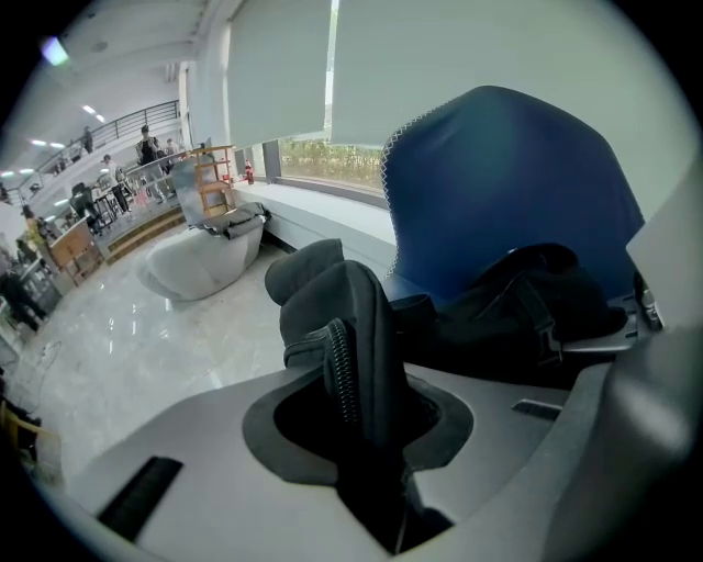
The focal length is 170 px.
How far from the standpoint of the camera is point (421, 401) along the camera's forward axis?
62 millimetres

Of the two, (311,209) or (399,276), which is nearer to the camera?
(399,276)

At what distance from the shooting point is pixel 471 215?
8.19 inches

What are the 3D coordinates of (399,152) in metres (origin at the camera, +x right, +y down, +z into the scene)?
(0.064, -0.177, 0.190)

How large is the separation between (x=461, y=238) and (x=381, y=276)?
1.400ft

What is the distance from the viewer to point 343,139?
625 millimetres

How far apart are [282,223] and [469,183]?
3.281 ft

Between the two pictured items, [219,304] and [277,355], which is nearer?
[277,355]

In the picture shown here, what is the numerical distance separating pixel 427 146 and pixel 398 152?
4.6 centimetres

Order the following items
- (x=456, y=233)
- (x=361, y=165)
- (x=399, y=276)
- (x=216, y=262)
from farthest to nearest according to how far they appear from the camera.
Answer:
1. (x=361, y=165)
2. (x=216, y=262)
3. (x=399, y=276)
4. (x=456, y=233)

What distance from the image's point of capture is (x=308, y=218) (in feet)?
2.512

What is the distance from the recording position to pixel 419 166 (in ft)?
0.658

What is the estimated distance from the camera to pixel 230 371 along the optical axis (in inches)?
20.55

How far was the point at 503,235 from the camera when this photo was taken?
195mm

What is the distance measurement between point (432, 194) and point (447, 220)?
46 millimetres

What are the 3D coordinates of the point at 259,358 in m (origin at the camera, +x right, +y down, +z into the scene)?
(-0.372, 0.314, 0.580)

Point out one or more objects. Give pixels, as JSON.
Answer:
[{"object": "bag", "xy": [517, 307]}]

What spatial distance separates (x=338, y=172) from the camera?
1016mm
